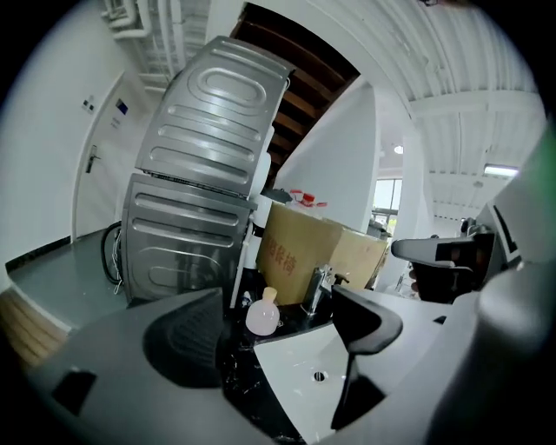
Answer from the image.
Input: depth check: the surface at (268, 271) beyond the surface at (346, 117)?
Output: no
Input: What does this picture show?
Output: A wide-angle view from a gripper over a white sink with a faucet and a dark countertop, with a cardboard box, two stacked grey metal appliance panels, a door and a staircase beyond.
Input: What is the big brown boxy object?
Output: It is a cardboard box with red writing on it.
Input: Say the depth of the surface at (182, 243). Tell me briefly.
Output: Estimated at 0.432 m.
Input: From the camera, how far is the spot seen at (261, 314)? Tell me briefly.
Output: I'd estimate 0.252 m.
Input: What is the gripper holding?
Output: Nothing.
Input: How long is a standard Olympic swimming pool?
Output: An Olympic swimming pool is 50 metres long.
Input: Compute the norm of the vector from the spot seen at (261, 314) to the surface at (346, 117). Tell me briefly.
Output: Approximately 1.751 m.
